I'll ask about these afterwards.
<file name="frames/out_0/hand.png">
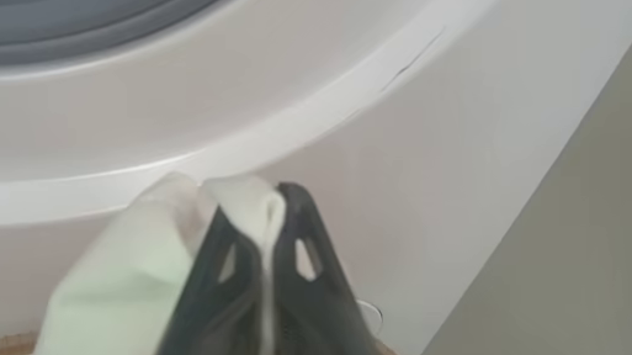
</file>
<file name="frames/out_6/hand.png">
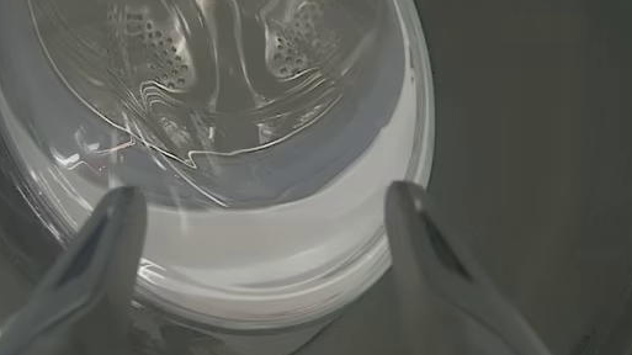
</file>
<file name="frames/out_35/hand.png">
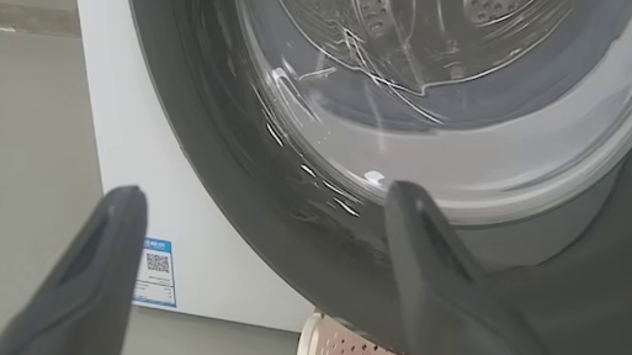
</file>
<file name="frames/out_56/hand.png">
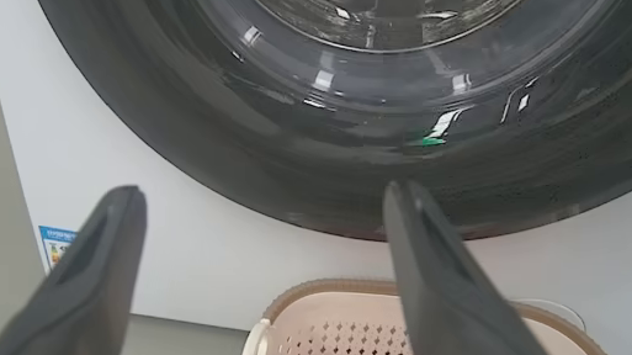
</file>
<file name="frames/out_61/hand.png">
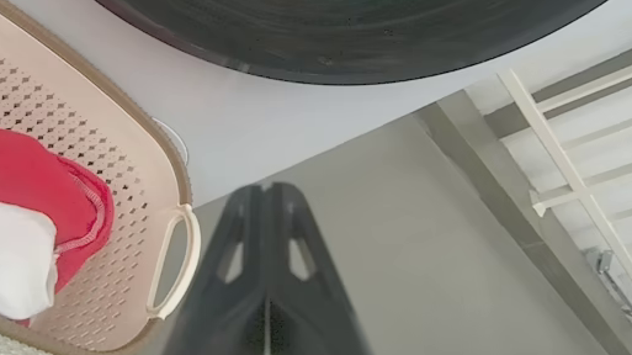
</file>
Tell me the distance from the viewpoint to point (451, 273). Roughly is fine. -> Approximately 1367 millimeters.
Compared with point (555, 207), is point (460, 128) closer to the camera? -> yes
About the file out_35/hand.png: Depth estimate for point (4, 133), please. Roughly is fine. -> Maybe 1008 millimeters.
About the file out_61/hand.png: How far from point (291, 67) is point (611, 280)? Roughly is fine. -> They're about 2021 millimeters apart.
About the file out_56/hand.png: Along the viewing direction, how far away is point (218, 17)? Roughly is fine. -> Roughly 423 millimeters from the viewpoint.
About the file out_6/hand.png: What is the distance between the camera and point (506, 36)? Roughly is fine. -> It's about 218 millimeters away.
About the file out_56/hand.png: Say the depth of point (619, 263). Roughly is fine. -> Roughly 518 millimeters from the viewpoint.
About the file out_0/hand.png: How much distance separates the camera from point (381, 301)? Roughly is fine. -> Maybe 408 millimeters.
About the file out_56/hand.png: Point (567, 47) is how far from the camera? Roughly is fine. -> Approximately 398 millimeters.
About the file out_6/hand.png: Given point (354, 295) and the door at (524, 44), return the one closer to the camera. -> It looks like the door at (524, 44) is nearer.
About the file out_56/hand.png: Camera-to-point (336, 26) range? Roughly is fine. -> 444 millimeters, roughly.
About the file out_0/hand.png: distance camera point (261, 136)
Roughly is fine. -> Somewhere near 279 millimeters.
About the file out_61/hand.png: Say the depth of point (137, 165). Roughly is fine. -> It's 547 millimeters away.
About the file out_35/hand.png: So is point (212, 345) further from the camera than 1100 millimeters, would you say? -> no
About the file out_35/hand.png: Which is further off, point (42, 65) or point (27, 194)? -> Point (42, 65).
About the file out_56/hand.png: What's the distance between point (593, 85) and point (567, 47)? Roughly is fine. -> About 33 millimeters, straight-line.
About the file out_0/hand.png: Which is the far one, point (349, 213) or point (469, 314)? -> Point (469, 314), by depth.
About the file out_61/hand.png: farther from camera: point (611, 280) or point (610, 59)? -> The farther one is point (611, 280).
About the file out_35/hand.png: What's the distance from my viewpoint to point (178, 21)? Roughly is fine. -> The camera is 461 millimeters from point (178, 21).
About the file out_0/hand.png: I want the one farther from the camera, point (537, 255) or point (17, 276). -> I'd go with point (537, 255).
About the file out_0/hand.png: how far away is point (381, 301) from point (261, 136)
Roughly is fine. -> Approximately 175 millimeters.
